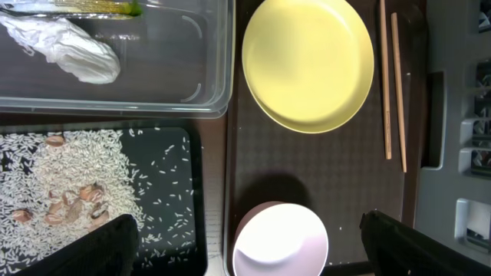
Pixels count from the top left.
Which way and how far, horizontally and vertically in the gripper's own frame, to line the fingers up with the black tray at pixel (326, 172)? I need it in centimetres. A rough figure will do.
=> Right 11 centimetres, down 13 centimetres
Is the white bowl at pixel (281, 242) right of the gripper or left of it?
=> Right
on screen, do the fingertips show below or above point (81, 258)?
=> Above
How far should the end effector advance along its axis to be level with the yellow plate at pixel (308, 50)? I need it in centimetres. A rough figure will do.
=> 28 centimetres
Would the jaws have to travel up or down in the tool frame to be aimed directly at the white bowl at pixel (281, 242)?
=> Down
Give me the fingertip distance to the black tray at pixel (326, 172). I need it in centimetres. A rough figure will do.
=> 28 centimetres
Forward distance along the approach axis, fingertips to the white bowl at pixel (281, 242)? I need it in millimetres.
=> 166 millimetres
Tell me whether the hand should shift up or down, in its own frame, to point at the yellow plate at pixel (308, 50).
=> Up
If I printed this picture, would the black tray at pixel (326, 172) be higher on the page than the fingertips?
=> Yes
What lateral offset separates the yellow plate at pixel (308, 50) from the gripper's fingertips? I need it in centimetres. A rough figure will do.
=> Right 8 centimetres
